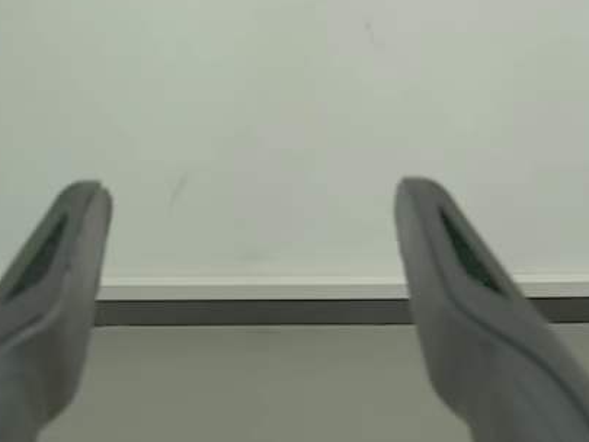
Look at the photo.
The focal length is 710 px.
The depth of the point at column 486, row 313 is 83mm.
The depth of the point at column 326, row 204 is 796mm.
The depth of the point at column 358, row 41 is 698mm.
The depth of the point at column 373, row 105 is 736mm.
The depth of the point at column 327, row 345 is 856mm.
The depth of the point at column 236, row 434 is 745mm.
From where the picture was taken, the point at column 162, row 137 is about 739mm away.
